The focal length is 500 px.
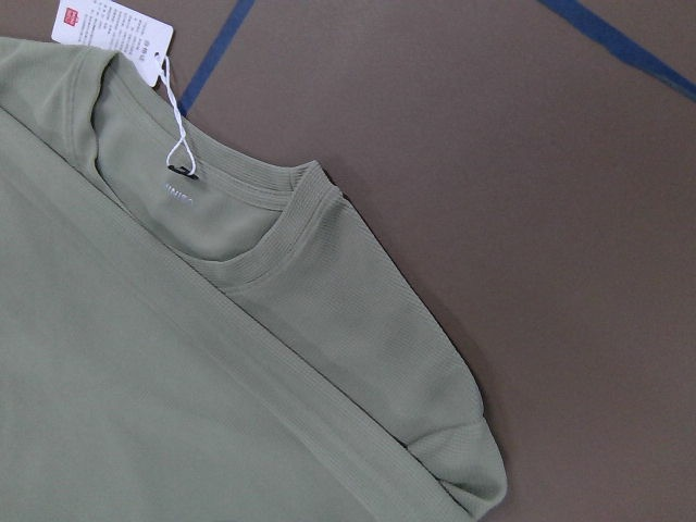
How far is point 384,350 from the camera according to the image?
28.4 centimetres

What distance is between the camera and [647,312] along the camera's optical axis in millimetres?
242

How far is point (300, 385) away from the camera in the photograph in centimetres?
30.2

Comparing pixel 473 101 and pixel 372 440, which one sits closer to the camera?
pixel 473 101

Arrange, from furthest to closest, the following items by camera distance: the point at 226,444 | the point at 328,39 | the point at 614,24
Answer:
the point at 226,444, the point at 328,39, the point at 614,24

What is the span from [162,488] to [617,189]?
1.111 feet

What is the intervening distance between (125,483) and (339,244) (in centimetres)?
23.7

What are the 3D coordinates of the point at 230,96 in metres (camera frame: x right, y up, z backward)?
(-0.074, 0.101, -0.311)

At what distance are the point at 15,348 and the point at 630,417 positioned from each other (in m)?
0.416

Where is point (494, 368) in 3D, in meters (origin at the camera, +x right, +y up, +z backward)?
(0.077, -0.058, -0.268)

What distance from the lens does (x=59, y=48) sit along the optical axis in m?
0.344

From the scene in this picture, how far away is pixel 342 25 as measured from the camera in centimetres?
28.3

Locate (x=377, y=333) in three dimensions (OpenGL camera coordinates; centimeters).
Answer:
(1.6, -4.2, -28.5)

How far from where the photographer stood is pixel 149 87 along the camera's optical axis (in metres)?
0.329

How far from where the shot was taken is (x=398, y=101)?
0.276m

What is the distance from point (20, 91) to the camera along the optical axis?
1.180 feet

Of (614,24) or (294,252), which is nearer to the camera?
(614,24)

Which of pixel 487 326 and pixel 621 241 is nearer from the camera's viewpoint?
pixel 621 241

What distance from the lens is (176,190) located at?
320 millimetres

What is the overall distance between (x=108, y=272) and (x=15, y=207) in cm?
10.0

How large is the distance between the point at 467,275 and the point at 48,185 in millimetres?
298

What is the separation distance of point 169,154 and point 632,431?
30.6 centimetres

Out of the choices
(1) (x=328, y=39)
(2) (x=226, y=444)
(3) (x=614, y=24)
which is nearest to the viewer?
(3) (x=614, y=24)
